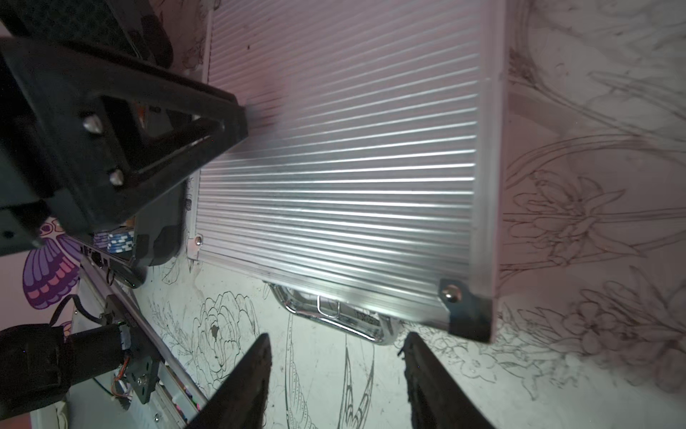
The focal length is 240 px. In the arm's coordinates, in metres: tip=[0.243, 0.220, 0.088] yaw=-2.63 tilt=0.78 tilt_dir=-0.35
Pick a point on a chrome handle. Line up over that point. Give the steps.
Chrome handle: pixel (379, 329)
Where the gripper would land: (403, 302)
Offset right in the picture: about -0.017 m
Offset up in the picture: about -0.020 m
Picture right, in the arm's axes = (cos(yaw), sin(yaw)) = (cos(-2.63), sin(-2.63)) = (-0.872, -0.490)
Picture up, in the arm's axes = (-sin(yaw), cos(yaw)) = (0.490, -0.872)
Move = offset right * picture right + offset up * picture up = -0.017 * (-0.872, -0.490) + (-0.020) * (0.490, -0.872) = (0.005, 0.026) m
Goal = tip + move = (0.243, 0.220) + (0.005, 0.026) = (0.248, 0.246) m
Distance to move = sqrt(0.005^2 + 0.026^2) = 0.026 m
Lined up already (within 0.02 m)? 0.026 >= 0.02, so no
